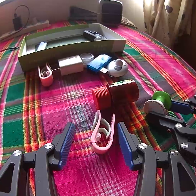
How wide is the white charger block near (71, 64) where the fingers would close on it? Tell me briefly.
Answer:
Maybe 39 mm.
distance from camera to the pink clip near (104, 135)? Tell me briefly.
Answer:
It's about 119 mm away.
Next, the distance between the small round tin near (87, 57) and the dark heater near (111, 13). Tell me briefly.
Answer:
Around 347 mm, point to point.
Straight-line distance, the white charger block near (71, 64) to the pink clip near (104, 135)? Tell me briefly.
Answer:
My estimate is 121 mm.
